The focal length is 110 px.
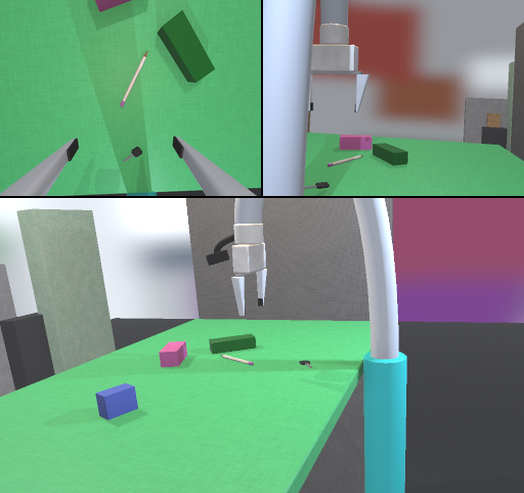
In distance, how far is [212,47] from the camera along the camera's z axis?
0.738ft

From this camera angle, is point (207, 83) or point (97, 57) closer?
point (97, 57)

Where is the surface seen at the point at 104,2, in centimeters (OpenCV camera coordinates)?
(-4.3, -15.7, 18.2)

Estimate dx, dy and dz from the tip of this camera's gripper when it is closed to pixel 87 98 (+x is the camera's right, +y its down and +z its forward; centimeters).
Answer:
(-8.6, -4.6, 11.6)

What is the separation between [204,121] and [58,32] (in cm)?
35.8

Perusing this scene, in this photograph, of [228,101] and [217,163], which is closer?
[228,101]

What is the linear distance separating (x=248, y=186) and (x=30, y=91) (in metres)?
0.59

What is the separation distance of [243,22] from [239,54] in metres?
0.06

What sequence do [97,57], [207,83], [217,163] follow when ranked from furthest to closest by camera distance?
1. [217,163]
2. [207,83]
3. [97,57]

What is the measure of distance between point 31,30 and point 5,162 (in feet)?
0.97

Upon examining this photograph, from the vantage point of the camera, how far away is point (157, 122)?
0.828 feet

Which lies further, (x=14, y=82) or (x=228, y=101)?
(x=228, y=101)

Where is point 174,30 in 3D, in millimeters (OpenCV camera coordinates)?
(74, -113, 186)

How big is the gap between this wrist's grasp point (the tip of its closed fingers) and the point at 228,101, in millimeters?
265

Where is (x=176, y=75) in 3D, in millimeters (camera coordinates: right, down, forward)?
(96, -48, 233)

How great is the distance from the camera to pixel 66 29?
206 mm

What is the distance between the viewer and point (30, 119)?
237 millimetres

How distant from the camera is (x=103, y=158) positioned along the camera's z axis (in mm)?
265

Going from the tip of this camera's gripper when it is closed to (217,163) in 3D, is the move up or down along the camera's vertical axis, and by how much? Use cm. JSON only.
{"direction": "down", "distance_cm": 12.2}

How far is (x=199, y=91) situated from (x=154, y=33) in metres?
0.15

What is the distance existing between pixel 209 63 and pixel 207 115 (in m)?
0.12

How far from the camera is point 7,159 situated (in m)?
0.25

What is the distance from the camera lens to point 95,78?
22.6cm

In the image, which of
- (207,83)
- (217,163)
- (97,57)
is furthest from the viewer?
(217,163)

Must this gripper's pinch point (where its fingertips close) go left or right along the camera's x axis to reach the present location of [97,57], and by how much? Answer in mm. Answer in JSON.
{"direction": "left", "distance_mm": 62}

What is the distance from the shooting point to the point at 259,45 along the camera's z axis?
22.8 cm

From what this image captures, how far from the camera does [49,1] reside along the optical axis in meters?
0.20
